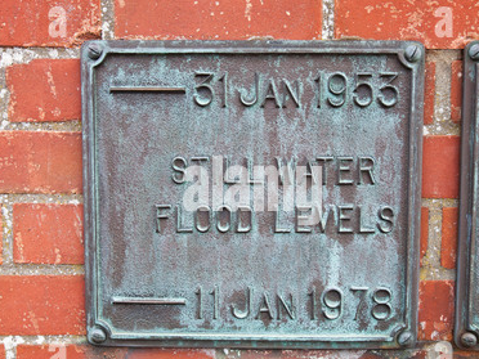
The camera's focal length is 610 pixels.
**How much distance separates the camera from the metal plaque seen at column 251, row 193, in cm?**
64

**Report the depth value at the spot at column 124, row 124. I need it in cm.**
64

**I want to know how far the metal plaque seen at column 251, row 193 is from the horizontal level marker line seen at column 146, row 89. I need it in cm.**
15

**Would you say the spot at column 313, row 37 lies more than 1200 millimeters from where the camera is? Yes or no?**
no

